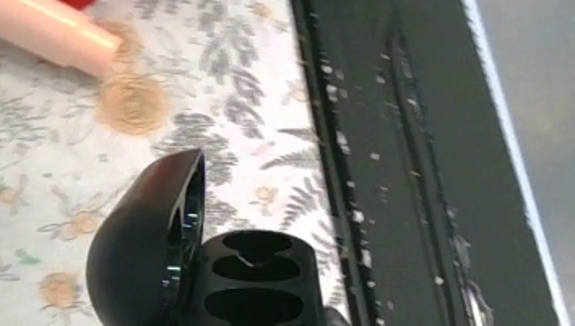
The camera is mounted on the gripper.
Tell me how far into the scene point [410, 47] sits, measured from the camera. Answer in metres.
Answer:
Estimated at 0.482 m.
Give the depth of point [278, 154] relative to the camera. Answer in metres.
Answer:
Its depth is about 0.418 m.
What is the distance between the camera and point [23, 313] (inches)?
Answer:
Point [23, 313] sits about 13.1 in away.
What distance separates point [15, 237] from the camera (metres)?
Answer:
Somewhere near 0.349 m.
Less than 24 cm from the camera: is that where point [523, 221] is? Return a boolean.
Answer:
False
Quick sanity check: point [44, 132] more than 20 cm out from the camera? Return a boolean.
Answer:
True
